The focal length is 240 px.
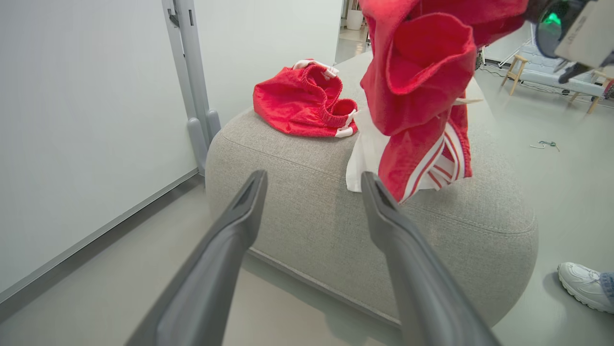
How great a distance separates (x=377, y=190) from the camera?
0.319 ft

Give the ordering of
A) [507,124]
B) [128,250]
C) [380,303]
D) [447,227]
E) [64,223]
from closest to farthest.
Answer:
[447,227], [380,303], [64,223], [128,250], [507,124]

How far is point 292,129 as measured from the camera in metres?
0.38

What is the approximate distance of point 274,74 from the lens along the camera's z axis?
939mm

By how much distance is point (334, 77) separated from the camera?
1.303ft

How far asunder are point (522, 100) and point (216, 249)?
2.93 meters

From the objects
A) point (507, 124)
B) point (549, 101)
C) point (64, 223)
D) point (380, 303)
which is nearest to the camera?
point (380, 303)

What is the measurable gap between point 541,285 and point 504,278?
19.47 inches

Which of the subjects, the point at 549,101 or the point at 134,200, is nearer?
the point at 134,200

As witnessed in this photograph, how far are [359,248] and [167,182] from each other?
569mm

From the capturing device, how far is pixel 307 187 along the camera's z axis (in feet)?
1.14

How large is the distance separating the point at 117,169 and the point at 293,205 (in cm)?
44.5

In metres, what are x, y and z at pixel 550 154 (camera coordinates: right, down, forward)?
(1.367, -0.060, 1.251)

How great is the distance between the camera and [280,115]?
0.41 m

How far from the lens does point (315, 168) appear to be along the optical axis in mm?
350

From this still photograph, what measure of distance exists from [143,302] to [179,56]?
565 mm

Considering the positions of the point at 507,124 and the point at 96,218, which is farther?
the point at 507,124

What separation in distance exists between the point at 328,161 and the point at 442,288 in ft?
0.97

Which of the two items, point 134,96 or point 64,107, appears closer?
point 64,107

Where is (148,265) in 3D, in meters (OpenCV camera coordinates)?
(-0.374, 0.235, 0.535)

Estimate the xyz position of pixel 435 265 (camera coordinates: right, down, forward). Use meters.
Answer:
(0.037, 0.029, 0.066)

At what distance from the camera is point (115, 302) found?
1.511 feet

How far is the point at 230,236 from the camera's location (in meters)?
0.07
